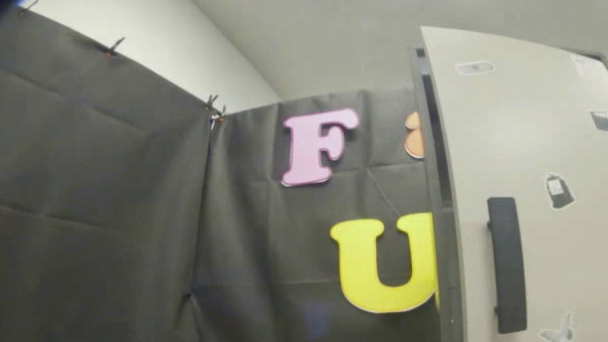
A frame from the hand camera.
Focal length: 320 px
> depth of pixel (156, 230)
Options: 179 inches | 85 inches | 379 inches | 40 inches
40 inches
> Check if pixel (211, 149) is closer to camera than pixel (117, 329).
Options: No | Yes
No
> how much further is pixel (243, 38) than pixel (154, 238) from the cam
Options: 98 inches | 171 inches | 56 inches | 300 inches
56 inches
